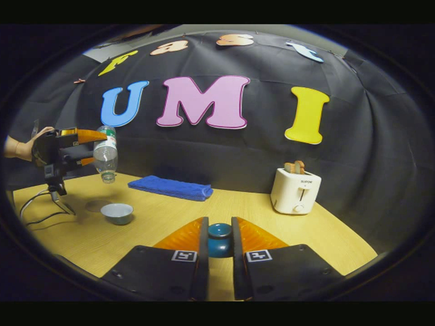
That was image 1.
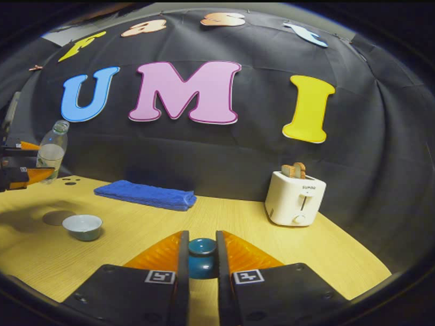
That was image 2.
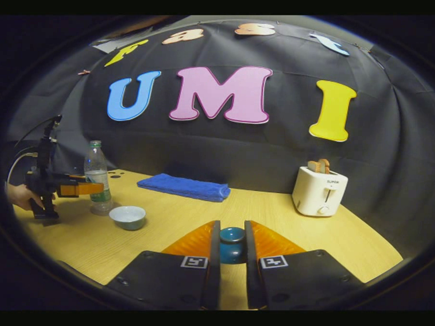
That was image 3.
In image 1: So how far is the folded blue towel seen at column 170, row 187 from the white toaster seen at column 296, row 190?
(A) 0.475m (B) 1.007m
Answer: (A)
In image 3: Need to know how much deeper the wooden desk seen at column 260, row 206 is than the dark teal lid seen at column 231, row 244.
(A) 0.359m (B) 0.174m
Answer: (A)
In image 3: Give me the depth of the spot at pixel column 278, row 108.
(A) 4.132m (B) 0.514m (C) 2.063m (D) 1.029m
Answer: (B)
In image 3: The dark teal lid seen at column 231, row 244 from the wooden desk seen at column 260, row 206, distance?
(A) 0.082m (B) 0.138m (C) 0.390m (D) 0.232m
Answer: (C)
